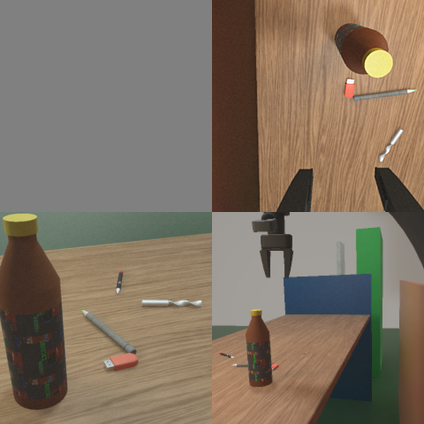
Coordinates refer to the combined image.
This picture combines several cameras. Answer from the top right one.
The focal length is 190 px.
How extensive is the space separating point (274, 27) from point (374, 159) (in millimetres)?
410

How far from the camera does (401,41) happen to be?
0.373m

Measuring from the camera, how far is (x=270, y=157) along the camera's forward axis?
0.516 metres

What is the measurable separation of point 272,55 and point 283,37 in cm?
4.6

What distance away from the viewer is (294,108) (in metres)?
0.449

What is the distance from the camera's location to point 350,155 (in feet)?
1.679

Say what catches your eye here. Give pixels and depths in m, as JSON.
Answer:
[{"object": "plug", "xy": [349, 88], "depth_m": 0.412}, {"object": "bottle", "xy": [358, 48], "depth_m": 0.216}, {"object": "marker", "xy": [382, 94], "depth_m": 0.418}]

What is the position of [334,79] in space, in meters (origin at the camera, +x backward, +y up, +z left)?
(-0.414, 0.059, -0.038)

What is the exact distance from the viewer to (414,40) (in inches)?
14.61

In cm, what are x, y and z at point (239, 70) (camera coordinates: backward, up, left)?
(-86.9, 16.5, 36.0)

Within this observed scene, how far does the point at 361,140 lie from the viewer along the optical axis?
0.489 m

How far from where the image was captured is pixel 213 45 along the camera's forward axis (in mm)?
622

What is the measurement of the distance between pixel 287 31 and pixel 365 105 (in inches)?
9.52

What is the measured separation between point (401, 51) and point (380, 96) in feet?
0.355

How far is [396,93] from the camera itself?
41.6 centimetres
